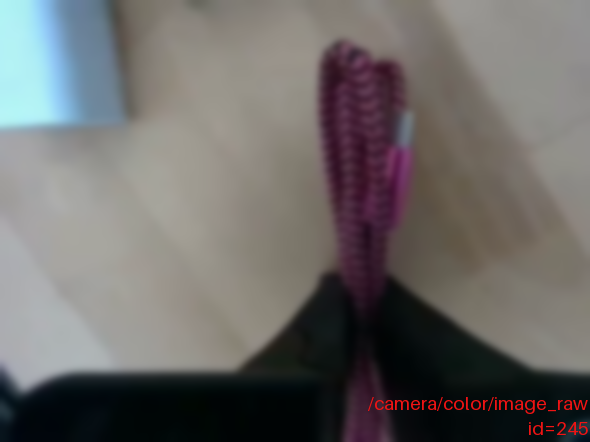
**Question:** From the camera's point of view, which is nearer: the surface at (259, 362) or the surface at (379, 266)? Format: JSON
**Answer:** {"estimate": "surface at (259, 362)"}

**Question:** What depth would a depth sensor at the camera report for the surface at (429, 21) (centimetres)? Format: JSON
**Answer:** {"estimate_cm": 8.4}

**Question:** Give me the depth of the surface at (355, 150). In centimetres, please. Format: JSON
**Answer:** {"estimate_cm": 8.6}

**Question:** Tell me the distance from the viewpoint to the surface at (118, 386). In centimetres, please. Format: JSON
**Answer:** {"estimate_cm": 3.6}

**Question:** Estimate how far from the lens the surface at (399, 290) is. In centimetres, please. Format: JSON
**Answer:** {"estimate_cm": 9.0}

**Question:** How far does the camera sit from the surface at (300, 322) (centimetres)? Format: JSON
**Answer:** {"estimate_cm": 7.6}

